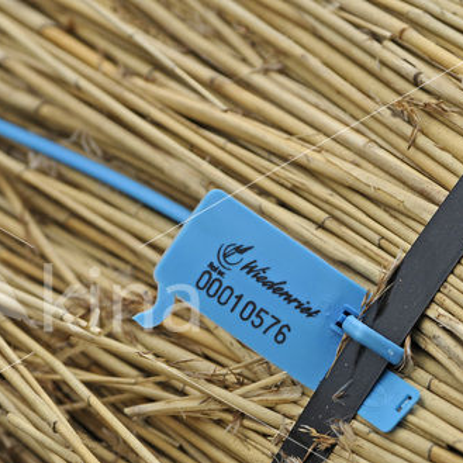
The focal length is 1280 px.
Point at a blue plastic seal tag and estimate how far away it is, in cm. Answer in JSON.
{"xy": [258, 289], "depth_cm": 32.3}
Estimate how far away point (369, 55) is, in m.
0.340
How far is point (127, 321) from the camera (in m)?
0.352
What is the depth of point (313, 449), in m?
0.314
